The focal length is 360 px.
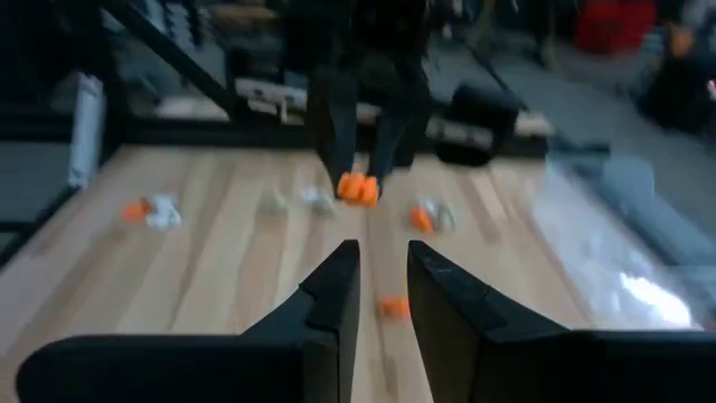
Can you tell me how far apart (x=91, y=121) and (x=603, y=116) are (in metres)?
3.522

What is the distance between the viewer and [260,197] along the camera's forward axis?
0.483 metres

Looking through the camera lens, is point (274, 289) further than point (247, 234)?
No

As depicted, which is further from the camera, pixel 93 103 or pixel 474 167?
pixel 93 103

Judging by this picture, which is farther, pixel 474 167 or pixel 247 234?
pixel 247 234

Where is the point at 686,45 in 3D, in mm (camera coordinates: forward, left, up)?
(3009, -2786, 1289)

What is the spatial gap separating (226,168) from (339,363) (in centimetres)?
51.3

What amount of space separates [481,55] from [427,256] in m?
4.548

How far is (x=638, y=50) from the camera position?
4080mm

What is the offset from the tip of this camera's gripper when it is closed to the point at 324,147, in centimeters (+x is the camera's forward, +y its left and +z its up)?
(10.1, 2.8, 4.9)

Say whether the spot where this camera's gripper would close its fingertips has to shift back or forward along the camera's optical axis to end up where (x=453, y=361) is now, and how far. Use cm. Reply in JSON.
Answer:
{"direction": "back", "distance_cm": 3.8}

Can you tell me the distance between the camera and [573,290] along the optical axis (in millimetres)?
386

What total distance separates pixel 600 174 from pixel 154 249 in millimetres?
595

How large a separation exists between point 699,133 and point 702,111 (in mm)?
174

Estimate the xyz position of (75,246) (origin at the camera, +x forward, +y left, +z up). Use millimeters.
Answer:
(391, 304, -52)

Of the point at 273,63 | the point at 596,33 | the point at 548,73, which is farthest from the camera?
the point at 596,33

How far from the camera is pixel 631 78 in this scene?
3761 mm

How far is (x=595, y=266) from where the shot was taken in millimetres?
415

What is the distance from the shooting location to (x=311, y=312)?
0.064 meters

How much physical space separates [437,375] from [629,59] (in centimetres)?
542.3

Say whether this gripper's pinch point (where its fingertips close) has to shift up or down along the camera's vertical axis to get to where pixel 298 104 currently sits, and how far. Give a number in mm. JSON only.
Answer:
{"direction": "up", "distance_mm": 81}

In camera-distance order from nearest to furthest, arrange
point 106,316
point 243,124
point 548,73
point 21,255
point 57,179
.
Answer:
point 106,316
point 21,255
point 57,179
point 243,124
point 548,73

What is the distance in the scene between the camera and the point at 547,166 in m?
0.586

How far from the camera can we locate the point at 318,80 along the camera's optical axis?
212mm

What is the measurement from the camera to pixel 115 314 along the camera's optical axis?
1.082 ft

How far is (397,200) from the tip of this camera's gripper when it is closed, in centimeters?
38.9

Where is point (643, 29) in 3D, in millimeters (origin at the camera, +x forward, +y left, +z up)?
(3958, -3201, 1873)
